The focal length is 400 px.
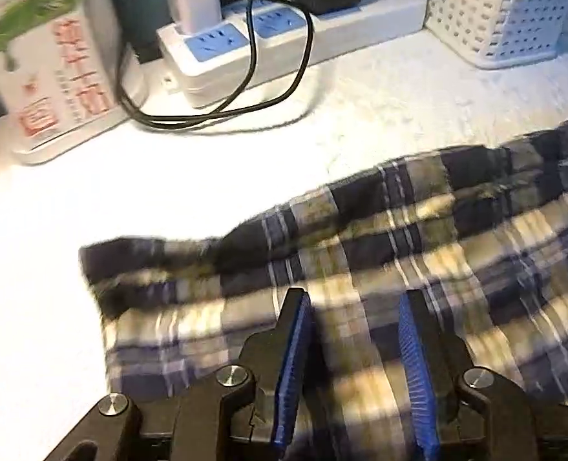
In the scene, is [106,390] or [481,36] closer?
[106,390]

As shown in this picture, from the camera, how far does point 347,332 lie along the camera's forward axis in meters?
0.13

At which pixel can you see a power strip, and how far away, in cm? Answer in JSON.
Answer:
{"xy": [286, 33], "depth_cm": 21.8}

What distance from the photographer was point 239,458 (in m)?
0.07

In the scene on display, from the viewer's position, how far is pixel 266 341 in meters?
0.10

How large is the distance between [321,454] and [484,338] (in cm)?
7.0

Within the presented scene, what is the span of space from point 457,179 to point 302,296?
3.36 inches

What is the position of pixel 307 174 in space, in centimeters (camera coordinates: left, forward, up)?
(-1.1, 19.2, 2.7)

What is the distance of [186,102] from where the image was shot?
0.724 ft

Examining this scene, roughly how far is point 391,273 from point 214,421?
3.60 inches

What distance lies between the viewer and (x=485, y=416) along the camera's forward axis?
0.215ft

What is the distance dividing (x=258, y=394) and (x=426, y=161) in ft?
0.38

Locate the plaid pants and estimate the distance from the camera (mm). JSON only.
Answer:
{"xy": [520, 226], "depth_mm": 144}

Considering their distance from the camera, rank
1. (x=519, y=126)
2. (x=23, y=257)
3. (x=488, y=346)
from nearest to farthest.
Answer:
(x=488, y=346) → (x=23, y=257) → (x=519, y=126)

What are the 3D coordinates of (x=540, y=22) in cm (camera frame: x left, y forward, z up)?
(-17.7, 20.8, 14.8)

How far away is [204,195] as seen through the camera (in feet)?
0.62

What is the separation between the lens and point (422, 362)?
3.32 inches

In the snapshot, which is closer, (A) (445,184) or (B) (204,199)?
(A) (445,184)

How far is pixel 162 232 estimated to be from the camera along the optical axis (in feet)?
0.58
